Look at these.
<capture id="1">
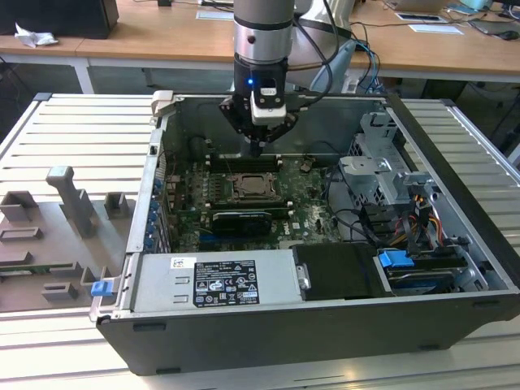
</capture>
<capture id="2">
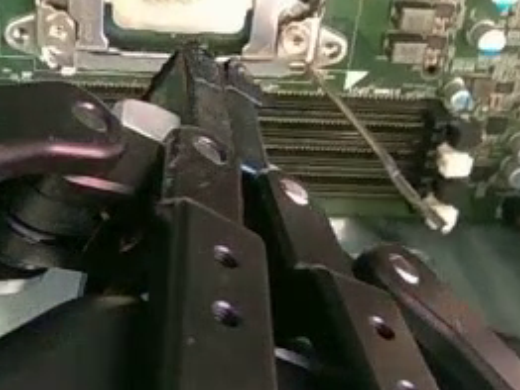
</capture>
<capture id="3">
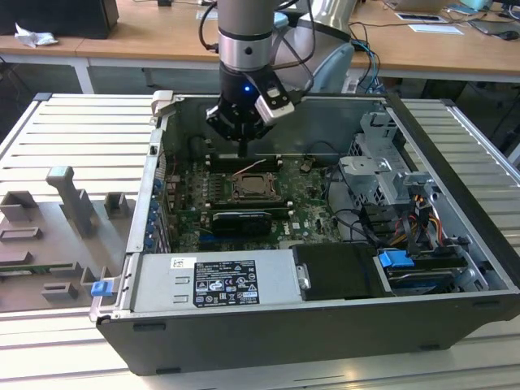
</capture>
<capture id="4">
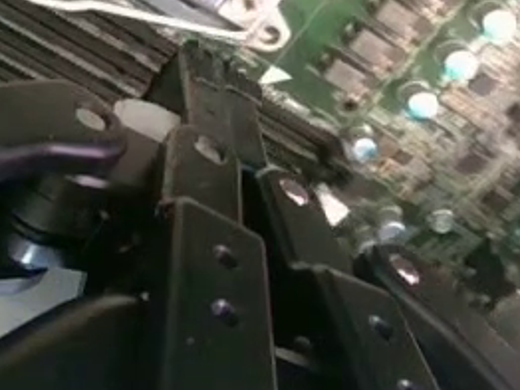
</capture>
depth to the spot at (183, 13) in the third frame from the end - 8.7 inches.
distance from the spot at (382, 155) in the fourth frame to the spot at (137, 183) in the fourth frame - 5.4 inches.
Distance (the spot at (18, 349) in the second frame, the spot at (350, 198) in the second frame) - 8.2 inches.
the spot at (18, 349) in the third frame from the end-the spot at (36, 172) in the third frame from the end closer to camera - The spot at (18, 349) in the third frame from the end.
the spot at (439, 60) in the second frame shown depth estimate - 9.7 inches.
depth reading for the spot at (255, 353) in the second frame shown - 3.2 inches.
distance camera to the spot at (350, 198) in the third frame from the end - 10.8 inches.
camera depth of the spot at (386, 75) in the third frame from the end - 9.8 inches.
